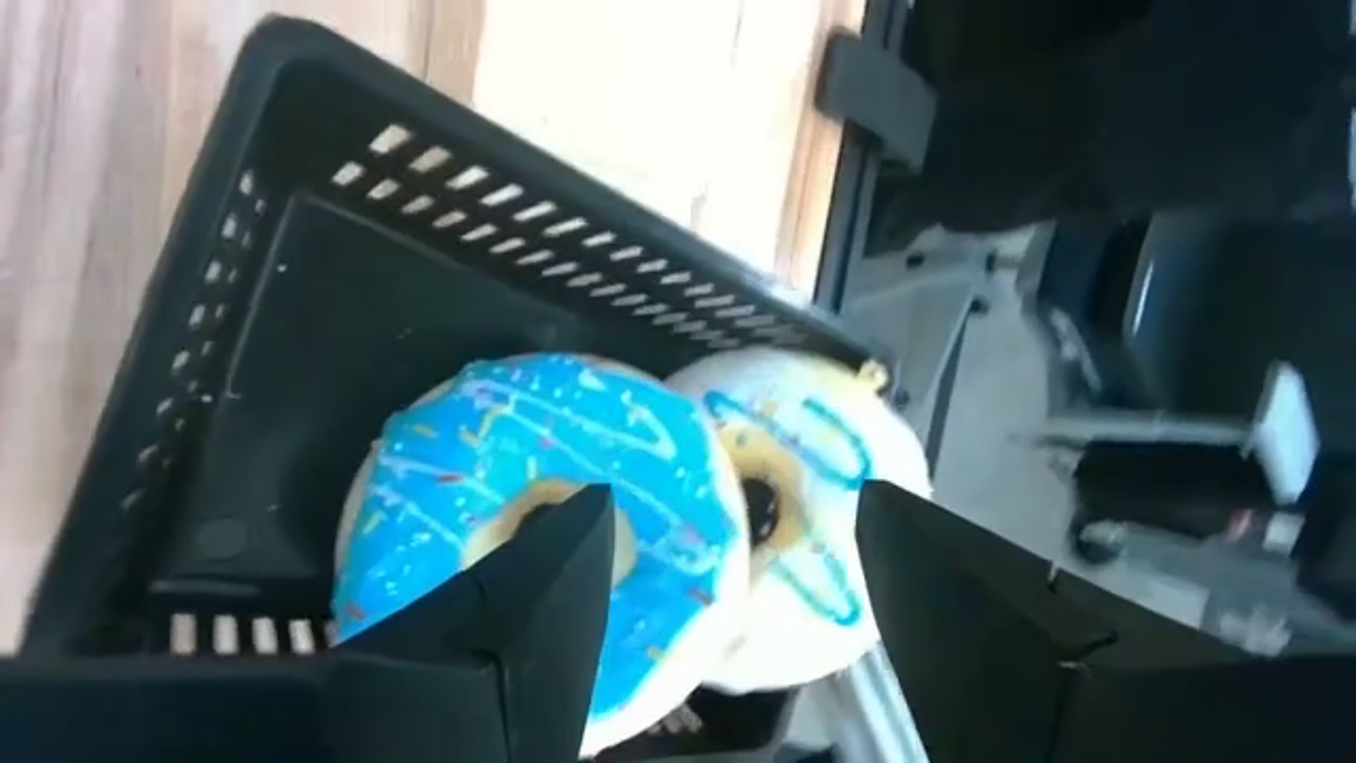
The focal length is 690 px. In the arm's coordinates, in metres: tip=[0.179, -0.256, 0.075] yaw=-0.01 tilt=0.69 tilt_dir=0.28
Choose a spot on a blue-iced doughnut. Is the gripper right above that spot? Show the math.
Blue-iced doughnut: at (537, 490)
Going straight down, the gripper lands at: (615, 459)
Gap right in the picture ~ -0.014 m
Gap up in the picture ~ -0.006 m
Picture right, in the arm's axes = (cos(yaw), sin(yaw)) = (cos(-0.01), sin(-0.01)) = (1.000, -0.010)
Picture up, in the arm's axes = (-sin(yaw), cos(yaw)) = (0.010, 1.000)
Move = gap right * picture right + gap up * picture up = -0.014 * (1.000, -0.010) + (-0.006) * (0.010, 1.000) = (-0.014, -0.006) m
Goal = tip + move = (0.179, -0.256) + (-0.014, -0.006) = (0.165, -0.262) m
Distance to move = sqrt((-0.014)**2 + (-0.006)**2) = 0.015 m
Lined up (within 0.02 m)? 0.015 < 0.02, so yes
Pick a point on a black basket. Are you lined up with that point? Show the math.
Black basket: at (255, 382)
Going straight down, the gripper lands at: (615, 459)
Gap right in the picture ~ -0.056 m
Gap up in the picture ~ 0.015 m
Picture right, in the arm's axes = (cos(yaw), sin(yaw)) = (cos(-0.01), sin(-0.01)) = (1.000, -0.010)
Picture up, in the arm's axes = (-sin(yaw), cos(yaw)) = (0.010, 1.000)
Move = gap right * picture right + gap up * picture up = -0.056 * (1.000, -0.010) + 0.015 * (0.010, 1.000) = (-0.056, 0.016) m
Goal = tip + move = (0.179, -0.256) + (-0.056, 0.016) = (0.123, -0.240) m
Distance to move = sqrt((-0.056)**2 + 0.016**2) = 0.058 m
Lined up (within 0.02 m)? 0.058 >= 0.02, so no
